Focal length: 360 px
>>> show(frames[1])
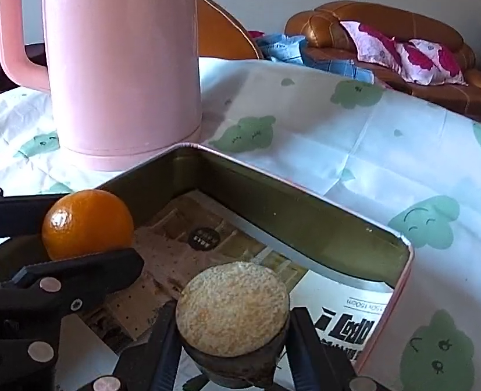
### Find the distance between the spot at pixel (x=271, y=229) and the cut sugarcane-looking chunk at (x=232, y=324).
approximately 4.6 inches

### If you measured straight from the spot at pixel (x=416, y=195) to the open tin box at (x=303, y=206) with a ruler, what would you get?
approximately 5.0 inches

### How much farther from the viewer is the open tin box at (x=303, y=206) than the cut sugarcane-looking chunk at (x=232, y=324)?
approximately 3.5 inches

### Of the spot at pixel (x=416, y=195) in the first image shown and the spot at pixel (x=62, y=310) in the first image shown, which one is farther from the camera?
the spot at pixel (x=416, y=195) in the first image shown

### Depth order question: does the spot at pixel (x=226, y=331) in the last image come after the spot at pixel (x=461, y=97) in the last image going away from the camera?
no

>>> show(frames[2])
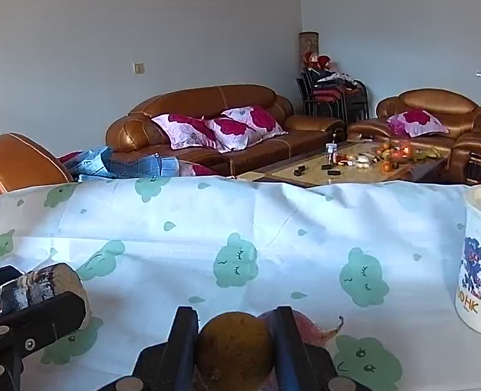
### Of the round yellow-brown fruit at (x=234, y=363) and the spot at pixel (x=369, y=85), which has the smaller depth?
the round yellow-brown fruit at (x=234, y=363)

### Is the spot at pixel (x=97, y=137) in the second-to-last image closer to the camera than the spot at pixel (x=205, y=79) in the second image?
yes

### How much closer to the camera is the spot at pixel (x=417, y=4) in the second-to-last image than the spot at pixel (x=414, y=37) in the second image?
31.1 inches

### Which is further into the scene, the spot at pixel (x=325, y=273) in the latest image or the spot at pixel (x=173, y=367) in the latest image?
the spot at pixel (x=325, y=273) in the latest image

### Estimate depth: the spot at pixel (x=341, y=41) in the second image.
approximately 160.8 inches

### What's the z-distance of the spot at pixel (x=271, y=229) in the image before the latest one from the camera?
approximately 8.3 inches

